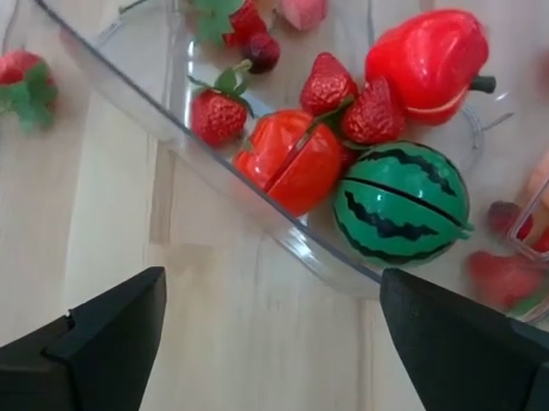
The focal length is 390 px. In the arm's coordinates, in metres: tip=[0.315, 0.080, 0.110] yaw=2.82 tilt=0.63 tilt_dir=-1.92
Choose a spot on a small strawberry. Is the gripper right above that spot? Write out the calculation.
Small strawberry: at (21, 87)
Spot straight below the gripper: (256, 305)
Gap right in the picture ≈ -0.125 m
Gap up in the picture ≈ 0.110 m
Picture right, in the arm's axes = (cos(yaw), sin(yaw)) = (cos(2.82), sin(2.82)) = (-0.949, 0.316)
Picture up, in the arm's axes = (-sin(yaw), cos(yaw)) = (-0.316, -0.949)
Move = gap right × picture right + gap up × picture up = -0.125 × (-0.949, 0.316) + 0.110 × (-0.316, -0.949) = (0.084, -0.144) m
Target = tip + move = (0.315, 0.080) + (0.084, -0.144) = (0.399, -0.064) m
Distance to move = √(0.084² + (-0.144)²) = 0.167 m
Lined up (within 0.02 m)? 0.167 ≥ 0.02, so no
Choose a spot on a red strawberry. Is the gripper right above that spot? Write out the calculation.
Red strawberry: at (330, 87)
Spot straight below the gripper: (256, 305)
Gap right in the picture ≈ 0.039 m
Gap up in the picture ≈ 0.113 m
Picture right, in the arm's axes = (cos(yaw), sin(yaw)) = (cos(2.82), sin(2.82)) = (-0.949, 0.316)
Picture up, in the arm's axes = (-sin(yaw), cos(yaw)) = (-0.316, -0.949)
Move = gap right × picture right + gap up × picture up = 0.039 × (-0.949, 0.316) + 0.113 × (-0.316, -0.949) = (-0.073, -0.095) m
Target = tip + move = (0.315, 0.080) + (-0.073, -0.095) = (0.242, -0.015) m
Distance to move = √((-0.073)² + (-0.095)²) = 0.120 m
Lined up (within 0.02 m)? 0.120 ≥ 0.02, so no
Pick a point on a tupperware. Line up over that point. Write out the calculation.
Tupperware: at (528, 137)
Spot straight below the gripper: (256, 305)
Gap right in the picture ≈ 0.173 m
Gap up in the picture ≈ 0.103 m
Picture right, in the arm's axes = (cos(yaw), sin(yaw)) = (cos(2.82), sin(2.82)) = (-0.949, 0.316)
Picture up, in the arm's axes = (-sin(yaw), cos(yaw)) = (-0.316, -0.949)
Move = gap right × picture right + gap up × picture up = 0.173 × (-0.949, 0.316) + 0.103 × (-0.316, -0.949) = (-0.197, -0.043) m
Target = tip + move = (0.315, 0.080) + (-0.197, -0.043) = (0.118, 0.037) m
Distance to move = √((-0.197)² + (-0.043)²) = 0.202 m
Lined up already (within 0.02 m)? 0.202 ≥ 0.02, so no
